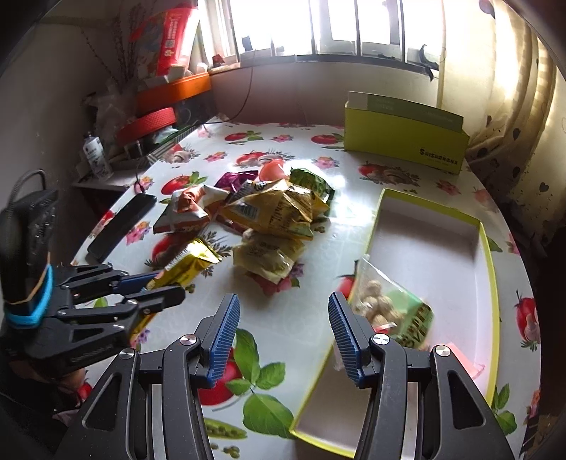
[request] distance camera the spot at pixel (x=193, y=320)
Report lengths in centimeters. No need to be exact. Write numbers in words.
[reply] Twenty centimetres.
[request] Relative to the camera, is the spot at pixel (x=111, y=340) farther off than the spot at pixel (x=155, y=373)?
[reply] Yes.
[request] What's the camera depth reading for the spot at pixel (x=460, y=207) in centimeters? No need to be exact. Write numbers in words.
[reply] Twenty-seven centimetres.
[request] distance camera the spot at pixel (x=292, y=150)
Report lengths in centimeters. No need to be exact. Write numbers in words.
[reply] Forty-four centimetres.
[request] distance from camera to the spot at pixel (x=406, y=85) in centimeters? No need to be exact. Write numbers in words.
[reply] Forty-four centimetres.
